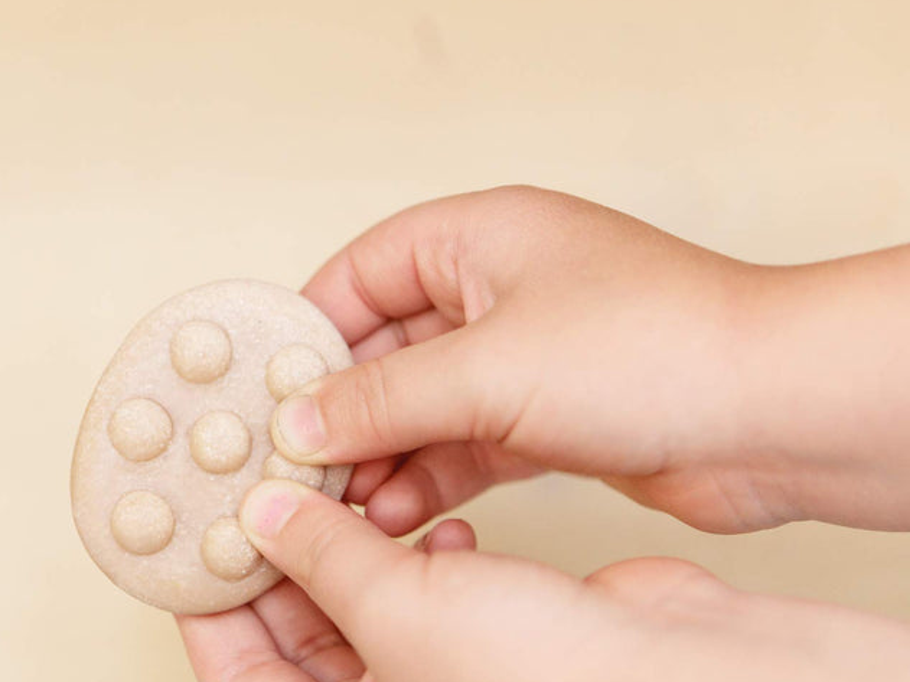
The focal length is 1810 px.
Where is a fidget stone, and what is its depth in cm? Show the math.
Pixel: (198, 440)
Endpoints: (134, 596), (261, 281)
Apparent size = sqrt((261 - 134)^2 + (596 - 281)^2) = 340 px
Real size ≈ 5.7 cm
Depth = focal length * real size / apparent size = 1810 * 5.7 / 340 = 30.3 cm
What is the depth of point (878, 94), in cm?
37.7
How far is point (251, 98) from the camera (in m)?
0.38
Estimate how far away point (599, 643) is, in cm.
25.4
